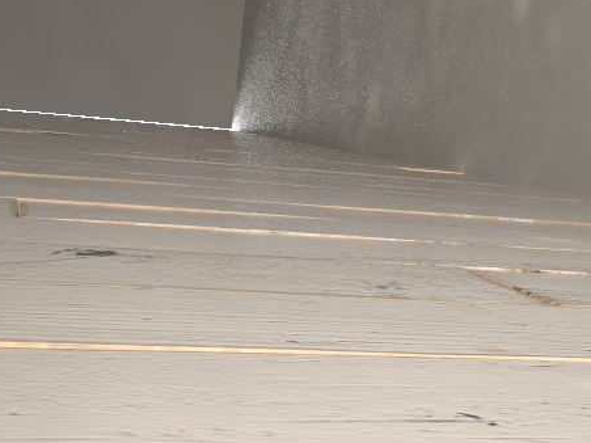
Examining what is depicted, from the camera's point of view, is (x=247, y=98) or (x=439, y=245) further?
(x=247, y=98)

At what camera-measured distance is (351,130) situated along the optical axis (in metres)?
3.63

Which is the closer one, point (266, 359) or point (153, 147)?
point (266, 359)

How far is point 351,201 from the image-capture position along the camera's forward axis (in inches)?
55.9

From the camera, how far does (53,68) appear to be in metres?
5.40

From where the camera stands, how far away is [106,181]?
1.40 m

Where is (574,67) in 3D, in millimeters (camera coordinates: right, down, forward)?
(537, -292, 2187)

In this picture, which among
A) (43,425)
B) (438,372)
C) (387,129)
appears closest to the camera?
(43,425)

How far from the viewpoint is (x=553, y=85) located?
7.45ft

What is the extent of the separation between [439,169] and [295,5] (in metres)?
1.98

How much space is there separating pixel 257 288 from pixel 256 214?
48 centimetres

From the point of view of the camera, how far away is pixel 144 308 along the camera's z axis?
1.88 feet

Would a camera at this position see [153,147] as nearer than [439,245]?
No

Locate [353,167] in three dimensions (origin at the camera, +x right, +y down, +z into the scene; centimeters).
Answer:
(12, -11, 247)

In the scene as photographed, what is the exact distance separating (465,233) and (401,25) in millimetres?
2184

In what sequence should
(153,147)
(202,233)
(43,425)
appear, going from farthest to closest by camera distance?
(153,147) → (202,233) → (43,425)

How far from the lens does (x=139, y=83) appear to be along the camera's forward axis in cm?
550

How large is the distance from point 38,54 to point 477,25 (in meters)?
3.15

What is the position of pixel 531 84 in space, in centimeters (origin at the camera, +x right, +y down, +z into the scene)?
(49, -28, 237)

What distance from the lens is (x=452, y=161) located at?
9.13 ft

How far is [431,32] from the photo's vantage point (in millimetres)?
2978

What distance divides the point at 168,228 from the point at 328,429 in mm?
582

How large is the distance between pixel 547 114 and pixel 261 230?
143 cm
